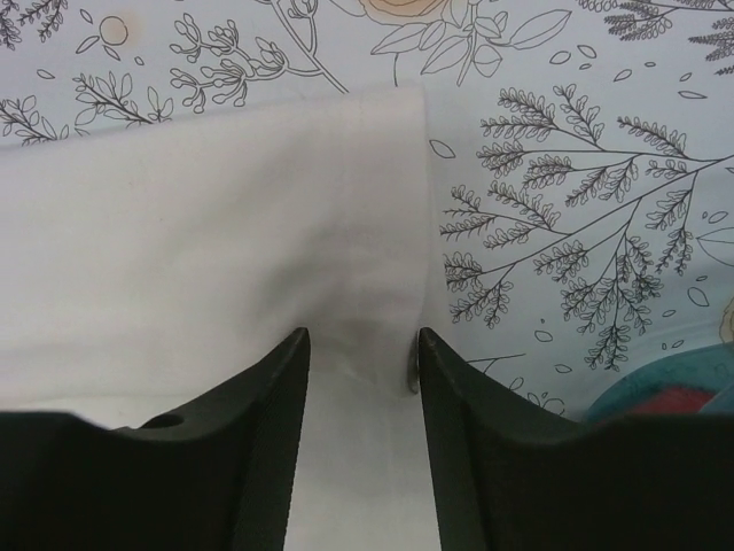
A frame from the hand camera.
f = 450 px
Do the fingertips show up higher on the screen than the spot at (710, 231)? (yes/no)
No.
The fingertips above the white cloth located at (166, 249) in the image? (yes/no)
No.
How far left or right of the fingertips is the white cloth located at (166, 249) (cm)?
Left by 6.6 cm.
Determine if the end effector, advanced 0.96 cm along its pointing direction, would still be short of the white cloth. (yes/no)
Yes.
